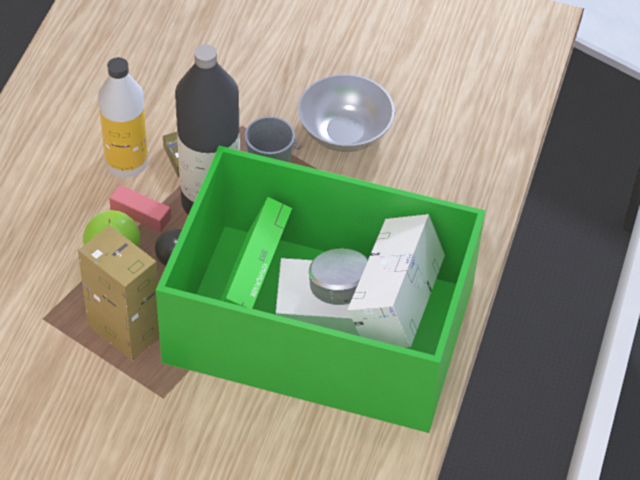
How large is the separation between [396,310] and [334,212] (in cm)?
24.7

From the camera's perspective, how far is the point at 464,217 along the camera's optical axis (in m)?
2.348

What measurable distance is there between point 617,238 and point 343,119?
1.143 meters

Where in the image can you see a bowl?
[346,112]

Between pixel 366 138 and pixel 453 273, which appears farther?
pixel 366 138

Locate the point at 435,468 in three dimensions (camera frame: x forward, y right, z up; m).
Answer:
(2.284, 0.153, -0.302)

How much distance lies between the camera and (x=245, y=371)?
2329 millimetres

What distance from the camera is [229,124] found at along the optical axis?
2.377m

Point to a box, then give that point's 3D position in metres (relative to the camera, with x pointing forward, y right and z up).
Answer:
(120, 292), at (2.257, -0.261, -0.069)

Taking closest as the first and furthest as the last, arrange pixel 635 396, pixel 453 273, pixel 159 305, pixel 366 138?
1. pixel 159 305
2. pixel 453 273
3. pixel 366 138
4. pixel 635 396

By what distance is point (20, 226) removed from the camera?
8.249 feet

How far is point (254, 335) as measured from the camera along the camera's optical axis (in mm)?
2256

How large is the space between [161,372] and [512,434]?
113.4cm

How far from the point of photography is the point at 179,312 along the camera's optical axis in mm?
2265

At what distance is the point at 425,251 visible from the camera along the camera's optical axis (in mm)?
2331

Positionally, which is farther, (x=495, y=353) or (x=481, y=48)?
(x=495, y=353)

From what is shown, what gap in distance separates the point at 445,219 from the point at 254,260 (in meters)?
0.268

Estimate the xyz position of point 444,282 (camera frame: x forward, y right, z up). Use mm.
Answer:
(2468, 178, -61)

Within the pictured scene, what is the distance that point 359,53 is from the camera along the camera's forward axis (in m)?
2.747
